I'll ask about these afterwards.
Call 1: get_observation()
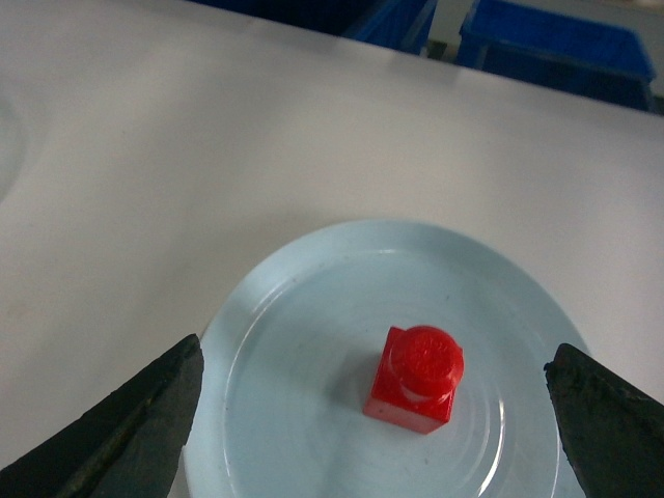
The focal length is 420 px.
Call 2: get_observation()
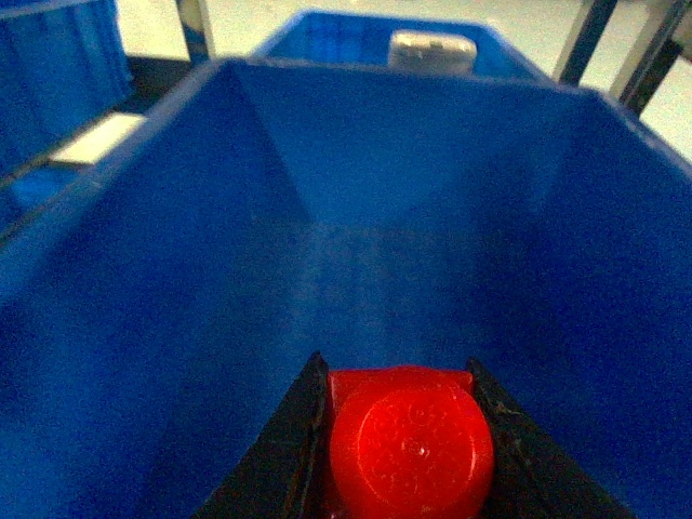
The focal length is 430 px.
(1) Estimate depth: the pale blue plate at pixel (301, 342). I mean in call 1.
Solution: 0.210 m
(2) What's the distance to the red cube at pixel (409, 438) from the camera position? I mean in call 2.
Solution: 0.070 m
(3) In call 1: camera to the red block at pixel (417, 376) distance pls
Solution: 0.150 m
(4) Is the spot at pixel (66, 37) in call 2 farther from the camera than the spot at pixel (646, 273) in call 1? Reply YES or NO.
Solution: YES
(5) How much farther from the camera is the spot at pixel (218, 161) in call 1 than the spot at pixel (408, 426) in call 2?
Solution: 0.210 m
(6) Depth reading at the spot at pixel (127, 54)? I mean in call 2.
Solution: 0.794 m
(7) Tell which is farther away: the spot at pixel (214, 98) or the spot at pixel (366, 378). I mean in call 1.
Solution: the spot at pixel (214, 98)
